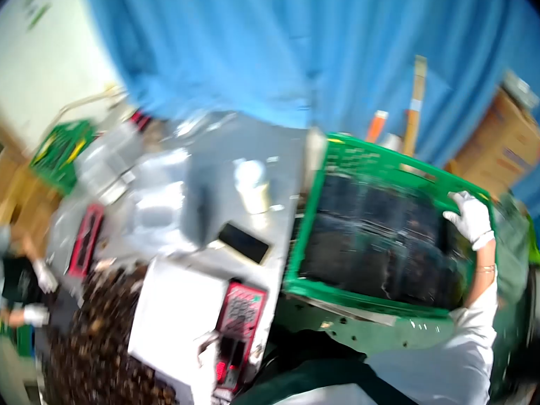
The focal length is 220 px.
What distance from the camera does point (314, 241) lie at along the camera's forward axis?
51.8 cm

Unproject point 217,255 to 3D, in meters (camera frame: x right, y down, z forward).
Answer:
(-0.155, 0.156, 0.617)

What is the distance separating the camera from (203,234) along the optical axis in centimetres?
62.6

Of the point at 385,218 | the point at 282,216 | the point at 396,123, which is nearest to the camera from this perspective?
the point at 385,218

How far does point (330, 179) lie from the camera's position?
0.626 meters

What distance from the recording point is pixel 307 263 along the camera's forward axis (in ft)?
1.634

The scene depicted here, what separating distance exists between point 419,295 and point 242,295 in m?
0.467

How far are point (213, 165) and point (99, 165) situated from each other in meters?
0.451

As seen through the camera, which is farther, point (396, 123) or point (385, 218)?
point (396, 123)

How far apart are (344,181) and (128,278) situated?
75.9 centimetres

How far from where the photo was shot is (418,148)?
0.806 m

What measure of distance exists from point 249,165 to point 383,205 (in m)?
0.384

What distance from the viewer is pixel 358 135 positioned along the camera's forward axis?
862mm

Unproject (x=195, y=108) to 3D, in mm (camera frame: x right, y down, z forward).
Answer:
(-361, -461, 943)

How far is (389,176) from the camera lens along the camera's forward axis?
23.85 inches

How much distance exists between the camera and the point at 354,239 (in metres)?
0.509

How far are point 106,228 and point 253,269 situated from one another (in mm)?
624

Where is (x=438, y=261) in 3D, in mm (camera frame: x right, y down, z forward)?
(490, 168, 469)

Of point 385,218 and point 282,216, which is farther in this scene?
point 282,216

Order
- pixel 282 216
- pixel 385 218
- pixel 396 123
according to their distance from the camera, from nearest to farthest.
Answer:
pixel 385 218
pixel 282 216
pixel 396 123

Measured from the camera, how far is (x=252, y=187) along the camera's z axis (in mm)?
555

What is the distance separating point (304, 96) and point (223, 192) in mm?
491
